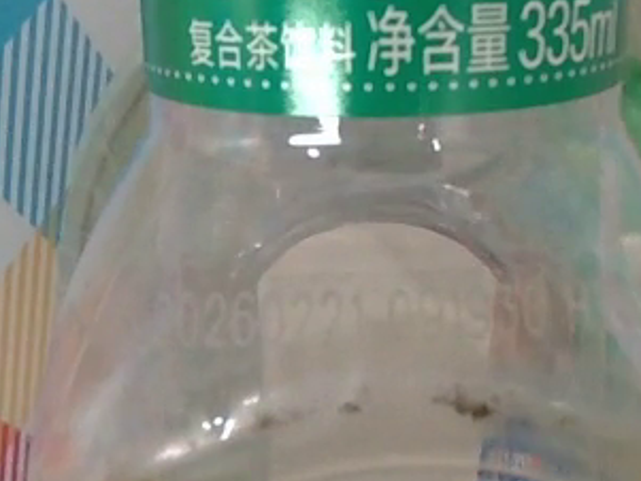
Question: How far back from the lens is the point at (22, 1) in centimeters?
Answer: approx. 38.2 cm

Question: So which is further, the point at (67, 13) or the point at (105, 179)?
Answer: the point at (67, 13)

Question: Tell me whether the point at (56, 186) is closer to the camera than the point at (84, 143). Reply YES or NO.
Answer: NO

Question: Taking depth into account, what's the distance between the point at (105, 179) and the point at (56, 186) in centimeters?
Answer: approx. 16.2 cm

